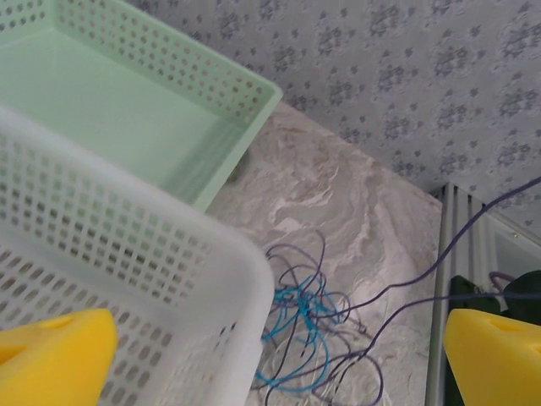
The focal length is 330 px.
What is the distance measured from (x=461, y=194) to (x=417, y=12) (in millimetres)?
309

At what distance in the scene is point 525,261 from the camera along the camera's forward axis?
20.78 inches

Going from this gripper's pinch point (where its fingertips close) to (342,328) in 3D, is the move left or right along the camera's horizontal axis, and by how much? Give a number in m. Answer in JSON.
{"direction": "right", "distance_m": 0.068}

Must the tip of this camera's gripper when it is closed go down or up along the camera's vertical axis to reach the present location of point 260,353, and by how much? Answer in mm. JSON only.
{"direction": "down", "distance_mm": 49}

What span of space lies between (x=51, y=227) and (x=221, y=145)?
221 mm

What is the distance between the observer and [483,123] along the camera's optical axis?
51.6cm

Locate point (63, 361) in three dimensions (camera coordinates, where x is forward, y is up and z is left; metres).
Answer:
(0.073, -0.035, 0.047)

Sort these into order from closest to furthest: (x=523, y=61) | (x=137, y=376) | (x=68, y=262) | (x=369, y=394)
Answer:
(x=137, y=376)
(x=68, y=262)
(x=369, y=394)
(x=523, y=61)

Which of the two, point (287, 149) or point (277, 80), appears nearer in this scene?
point (287, 149)

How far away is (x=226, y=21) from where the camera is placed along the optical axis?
58.1cm

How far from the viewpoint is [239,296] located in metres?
0.22

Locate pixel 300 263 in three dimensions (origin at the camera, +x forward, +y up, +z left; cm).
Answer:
(36.4, -6.6, -2.8)

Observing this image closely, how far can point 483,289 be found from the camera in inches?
17.46

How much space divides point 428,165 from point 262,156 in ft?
1.07

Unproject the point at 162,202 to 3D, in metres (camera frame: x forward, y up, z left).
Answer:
(0.220, 0.001, 0.074)

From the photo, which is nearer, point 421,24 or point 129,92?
point 129,92

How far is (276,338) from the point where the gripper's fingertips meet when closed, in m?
0.23

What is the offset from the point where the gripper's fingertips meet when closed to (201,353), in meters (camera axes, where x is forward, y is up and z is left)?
(0.128, -0.066, 0.050)

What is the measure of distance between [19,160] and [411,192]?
0.50m

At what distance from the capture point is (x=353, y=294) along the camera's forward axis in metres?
0.36

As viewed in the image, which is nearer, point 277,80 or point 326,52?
point 326,52

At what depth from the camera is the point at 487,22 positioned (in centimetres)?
44.0

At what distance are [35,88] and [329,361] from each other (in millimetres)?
429

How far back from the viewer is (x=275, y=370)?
28.4cm

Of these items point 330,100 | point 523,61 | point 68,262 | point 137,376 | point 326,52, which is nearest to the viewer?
point 137,376

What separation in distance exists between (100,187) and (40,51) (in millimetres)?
311

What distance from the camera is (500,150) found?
1.736ft
